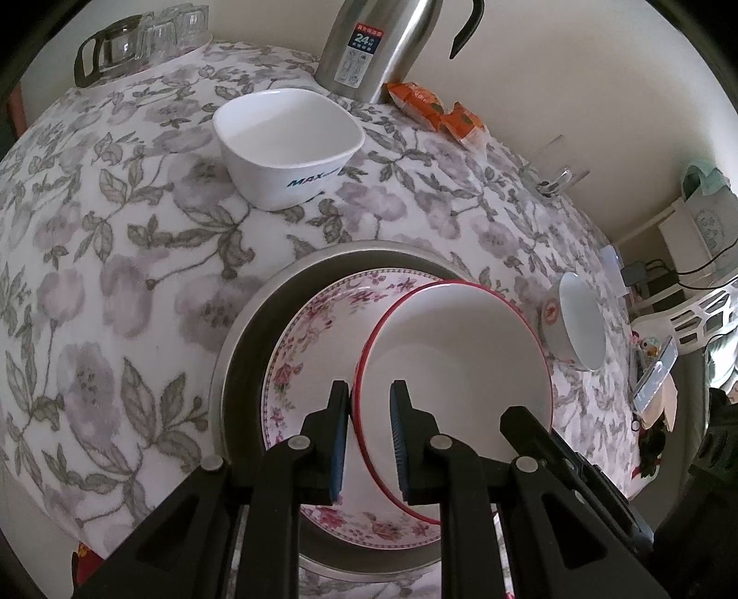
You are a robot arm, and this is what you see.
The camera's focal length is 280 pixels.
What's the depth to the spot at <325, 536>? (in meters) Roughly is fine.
0.12 meters
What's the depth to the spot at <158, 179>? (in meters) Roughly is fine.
0.18 meters
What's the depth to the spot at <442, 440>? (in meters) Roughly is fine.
0.08 meters
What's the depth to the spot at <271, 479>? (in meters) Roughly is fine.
0.06 meters
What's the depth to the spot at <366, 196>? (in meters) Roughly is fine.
0.25 meters
